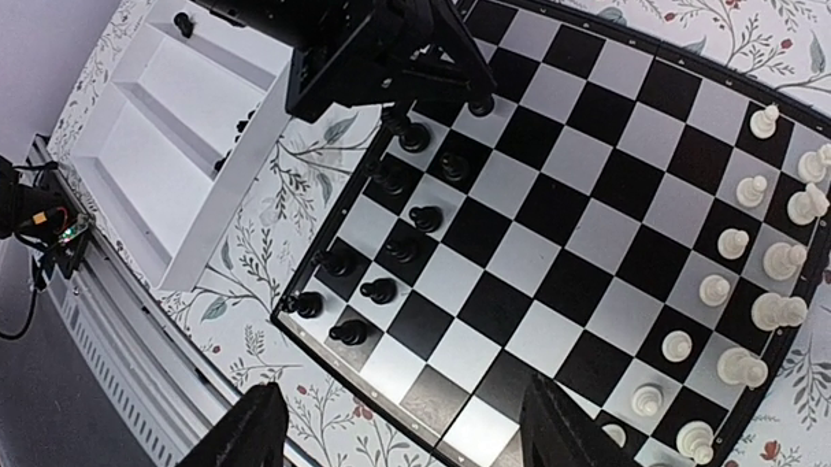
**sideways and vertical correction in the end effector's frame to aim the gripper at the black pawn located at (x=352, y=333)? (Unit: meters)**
Left: 0.026 meters, down: 0.116 meters

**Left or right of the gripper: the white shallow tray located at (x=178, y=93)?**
Left

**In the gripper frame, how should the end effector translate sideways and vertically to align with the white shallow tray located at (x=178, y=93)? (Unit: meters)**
Left: 0.222 meters, down: 0.033 meters

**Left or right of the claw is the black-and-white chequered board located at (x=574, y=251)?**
Right

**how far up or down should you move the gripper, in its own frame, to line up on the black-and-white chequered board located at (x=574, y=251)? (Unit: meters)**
Down: 0.053 meters

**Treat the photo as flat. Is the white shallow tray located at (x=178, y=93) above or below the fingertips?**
Above

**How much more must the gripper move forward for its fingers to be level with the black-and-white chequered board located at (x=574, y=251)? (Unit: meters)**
About 0.131 meters

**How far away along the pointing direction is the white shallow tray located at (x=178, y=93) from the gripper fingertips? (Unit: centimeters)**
About 37.2 centimeters

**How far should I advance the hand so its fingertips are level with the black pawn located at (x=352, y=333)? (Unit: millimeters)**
About 137 millimeters

